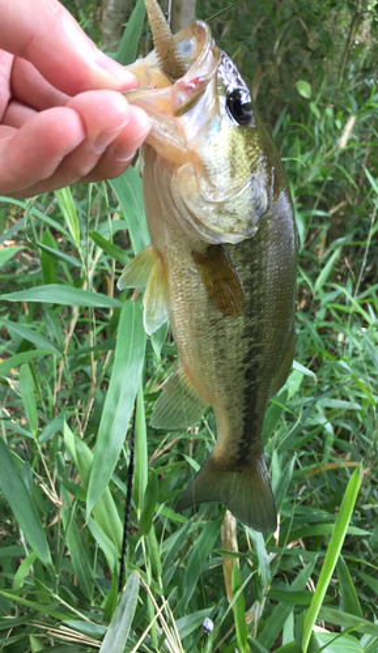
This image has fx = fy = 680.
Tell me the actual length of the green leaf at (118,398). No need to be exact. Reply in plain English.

The length of the green leaf at (118,398) is about 11 centimeters.

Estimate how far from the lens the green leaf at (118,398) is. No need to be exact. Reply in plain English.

The camera depth at the green leaf at (118,398) is 35 centimeters.

